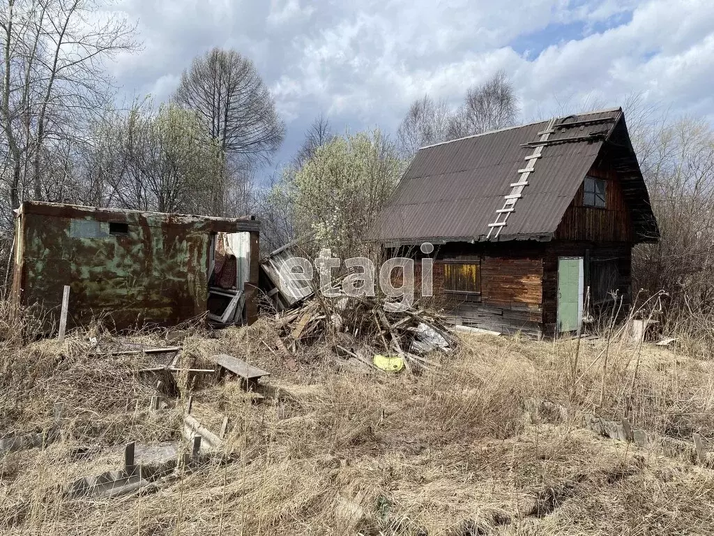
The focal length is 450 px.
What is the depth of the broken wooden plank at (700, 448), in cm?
447.7
